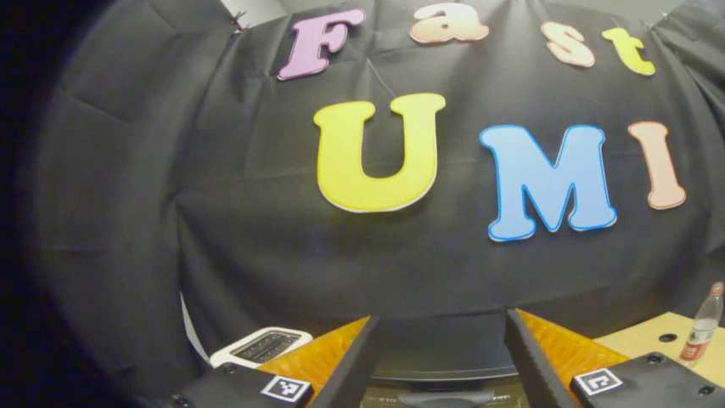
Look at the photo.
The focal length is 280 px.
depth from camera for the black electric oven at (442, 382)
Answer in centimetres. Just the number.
24.8
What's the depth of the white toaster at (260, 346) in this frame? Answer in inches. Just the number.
16.8
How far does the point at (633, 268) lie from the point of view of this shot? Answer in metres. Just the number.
0.410
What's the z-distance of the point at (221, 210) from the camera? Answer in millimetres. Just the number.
737
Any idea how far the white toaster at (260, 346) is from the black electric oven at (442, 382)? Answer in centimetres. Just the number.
34.6
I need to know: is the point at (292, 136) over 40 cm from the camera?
Yes
